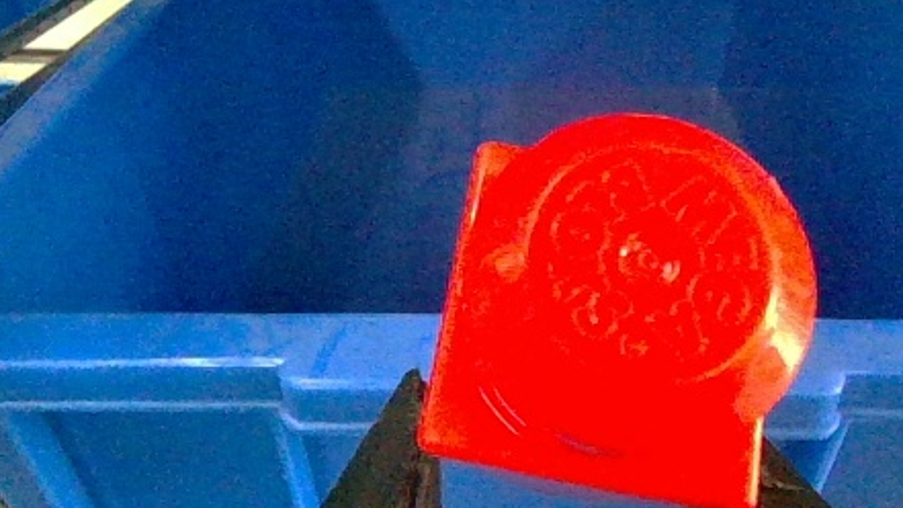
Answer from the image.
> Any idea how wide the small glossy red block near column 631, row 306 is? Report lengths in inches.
1.2 in.
